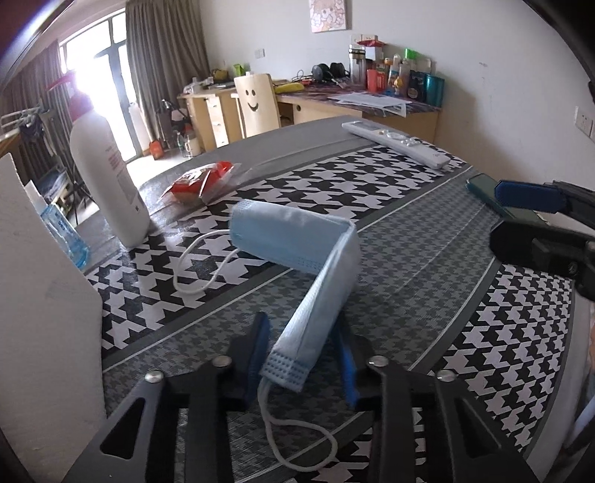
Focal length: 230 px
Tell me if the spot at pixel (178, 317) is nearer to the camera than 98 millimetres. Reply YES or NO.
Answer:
NO
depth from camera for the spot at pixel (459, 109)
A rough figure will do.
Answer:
Approx. 64 centimetres
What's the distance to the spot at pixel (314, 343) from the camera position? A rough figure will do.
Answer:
Approx. 9 centimetres
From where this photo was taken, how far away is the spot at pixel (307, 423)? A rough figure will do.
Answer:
Approx. 10 centimetres
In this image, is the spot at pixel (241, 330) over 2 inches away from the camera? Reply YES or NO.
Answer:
YES
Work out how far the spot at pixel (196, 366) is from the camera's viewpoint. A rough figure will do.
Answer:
Approx. 12 centimetres
